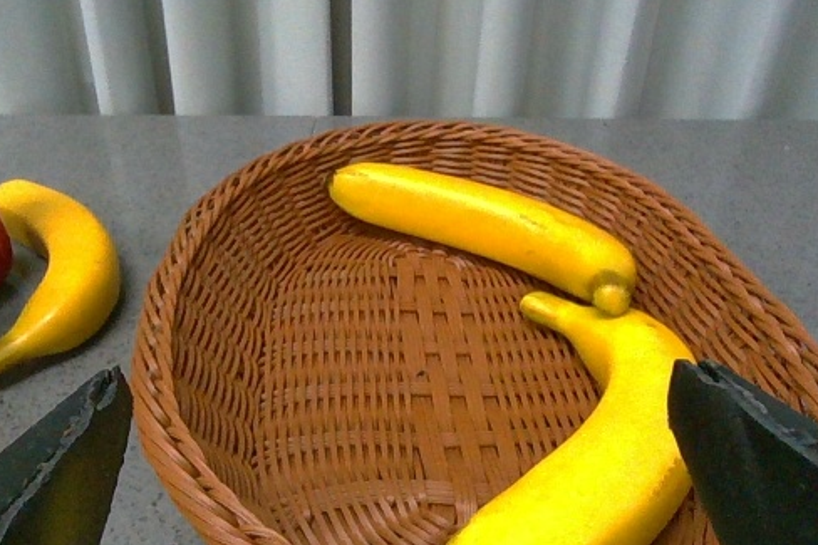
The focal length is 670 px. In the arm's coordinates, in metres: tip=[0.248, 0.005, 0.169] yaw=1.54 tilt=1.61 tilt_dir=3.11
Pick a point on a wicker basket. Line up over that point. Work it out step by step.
Wicker basket: pixel (210, 493)
Spot straight below the gripper: below the image
Gap right in the image ≈ -0.045 m
Gap up in the image ≈ 0.059 m
Image right, in the arm's axes = (cos(yaw), sin(yaw)) = (cos(1.54), sin(1.54)) = (0.031, 1.000)
Image up, in the arm's axes = (-sin(yaw), cos(yaw)) = (-1.000, 0.031)
Move = gap right × image right + gap up × image up = -0.045 × (0.031, 1.000) + 0.059 × (-1.000, 0.031) = (-0.060, -0.043) m
Target = tip + move = (0.248, 0.005) + (-0.060, -0.043) = (0.188, -0.038) m
Length of the move = √((-0.060)² + (-0.043)²) = 0.074 m
Lined up to begin with (within 0.02 m)? 0.074 ≥ 0.02, so no
